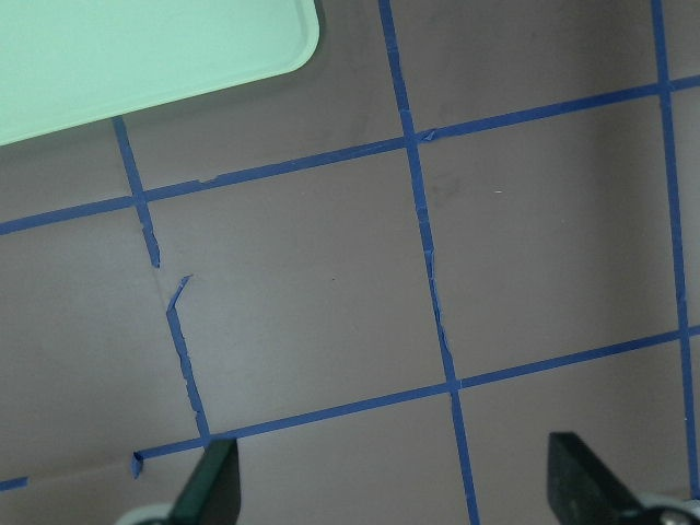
Query: Are the camera and the surface at column 356, row 97 separated by more than 80 cm?
Result: no
Query: Give me the depth of the surface at column 236, row 322.
Result: 47.1 cm, roughly.
Query: Give the depth of the surface at column 419, row 415 relative to the camera.
Result: About 50.2 cm from the camera.
